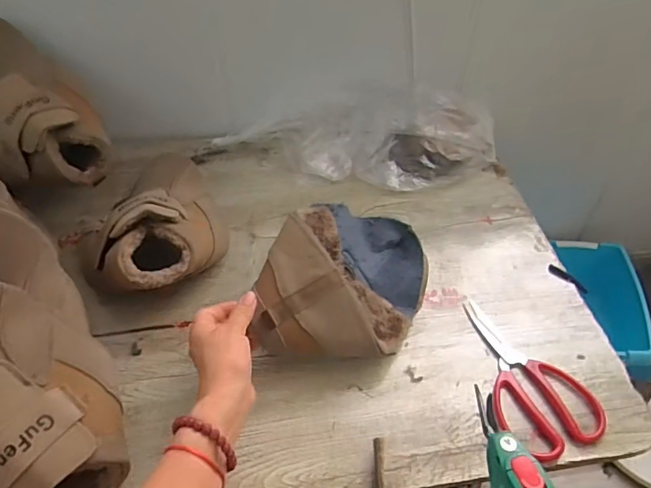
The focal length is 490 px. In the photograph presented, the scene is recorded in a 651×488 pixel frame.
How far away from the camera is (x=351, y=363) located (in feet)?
1.817

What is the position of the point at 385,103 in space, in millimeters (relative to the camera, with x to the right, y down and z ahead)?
(104, -242, 835)

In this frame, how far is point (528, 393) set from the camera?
21.22 inches

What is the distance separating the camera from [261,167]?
802 millimetres

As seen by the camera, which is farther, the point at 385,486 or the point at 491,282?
the point at 491,282

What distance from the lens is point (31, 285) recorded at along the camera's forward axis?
456 mm

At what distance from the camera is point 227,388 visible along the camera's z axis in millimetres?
410

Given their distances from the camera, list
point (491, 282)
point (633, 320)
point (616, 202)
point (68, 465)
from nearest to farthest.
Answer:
point (68, 465)
point (491, 282)
point (633, 320)
point (616, 202)

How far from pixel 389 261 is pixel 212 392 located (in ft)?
1.030

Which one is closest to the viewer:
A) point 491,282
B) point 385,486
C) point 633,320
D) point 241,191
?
point 385,486

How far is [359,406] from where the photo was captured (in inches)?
20.56

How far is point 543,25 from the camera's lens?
98.9 centimetres

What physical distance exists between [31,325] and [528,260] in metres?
0.588

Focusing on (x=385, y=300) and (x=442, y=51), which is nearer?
(x=385, y=300)

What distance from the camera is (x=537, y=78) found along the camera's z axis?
3.416 ft

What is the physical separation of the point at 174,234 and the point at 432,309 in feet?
1.061

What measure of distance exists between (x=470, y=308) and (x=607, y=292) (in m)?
0.692

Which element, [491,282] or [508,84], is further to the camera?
[508,84]

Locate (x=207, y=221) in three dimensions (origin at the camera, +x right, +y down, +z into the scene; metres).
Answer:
(-0.147, -0.028, 0.605)

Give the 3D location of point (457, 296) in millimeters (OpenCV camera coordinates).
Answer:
(169, 68, 625)

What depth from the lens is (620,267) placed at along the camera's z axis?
111.4 cm

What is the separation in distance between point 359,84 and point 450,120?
0.567 feet

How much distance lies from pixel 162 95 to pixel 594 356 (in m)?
0.743
